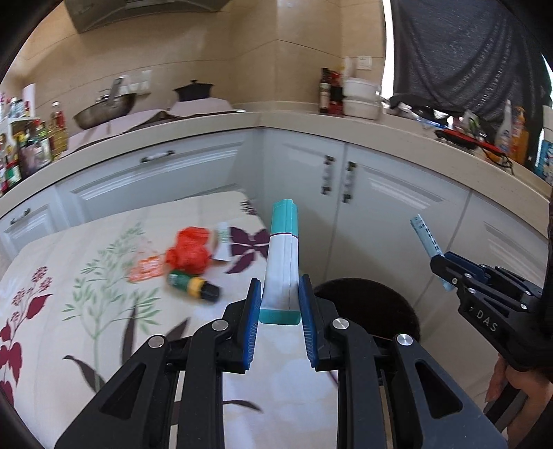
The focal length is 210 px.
The distance between the lens and the point at (400, 89) is 30.5 inches.
The point at (278, 249) and the point at (355, 241) sit about 20.8 inches from each other.
The point at (355, 241) has a depth from the camera of 24.2 inches.
From the viewpoint, the point at (278, 249) is farther than the point at (240, 340) by approximately 2.5 inches.
Seen from the camera, the point at (268, 375) lies at a depth of 6.3 inches.
The point at (232, 281) sits 10.2 inches from the camera.
In this image, the depth of the point at (361, 364) is roughly 2.2 inches.
